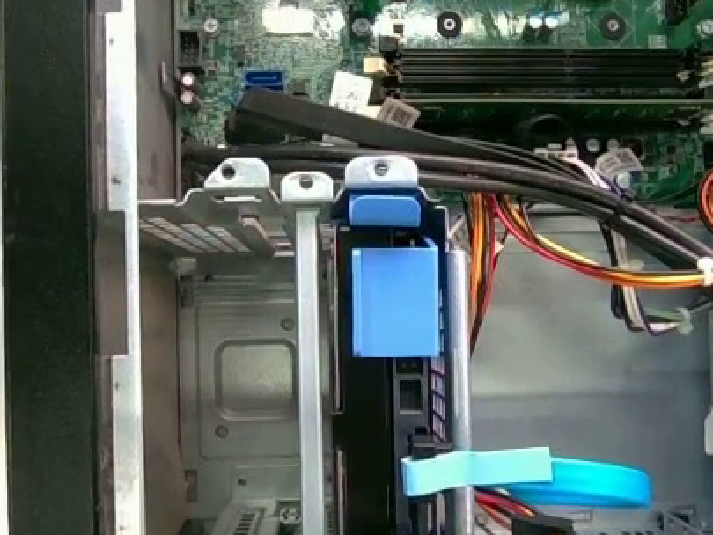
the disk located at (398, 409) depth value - 6.6 in
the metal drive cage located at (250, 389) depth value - 12.4 in
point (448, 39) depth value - 12.4 in
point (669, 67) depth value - 12.1 in
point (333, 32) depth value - 12.4 in
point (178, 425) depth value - 11.9 in
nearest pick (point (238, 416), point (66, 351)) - Point (66, 351)
